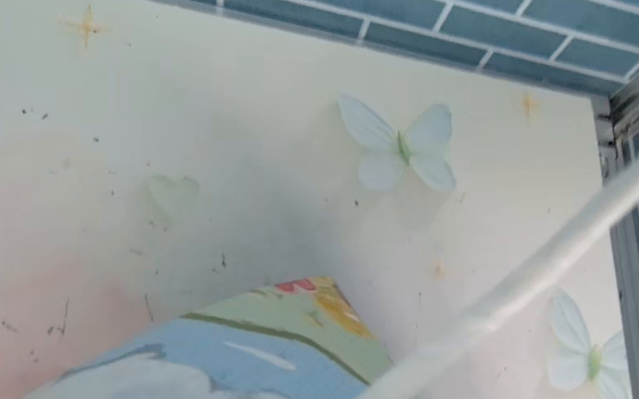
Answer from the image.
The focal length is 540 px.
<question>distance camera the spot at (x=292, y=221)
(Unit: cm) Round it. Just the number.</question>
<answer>44</answer>
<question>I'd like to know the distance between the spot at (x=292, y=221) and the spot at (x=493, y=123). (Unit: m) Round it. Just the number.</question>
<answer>0.22</answer>
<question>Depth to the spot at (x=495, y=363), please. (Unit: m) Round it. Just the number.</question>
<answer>0.43</answer>
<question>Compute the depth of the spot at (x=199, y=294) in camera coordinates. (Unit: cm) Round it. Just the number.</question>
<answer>40</answer>
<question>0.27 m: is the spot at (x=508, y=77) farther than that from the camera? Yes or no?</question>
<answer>yes</answer>
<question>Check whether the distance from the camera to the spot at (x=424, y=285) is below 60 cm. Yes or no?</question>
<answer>yes</answer>
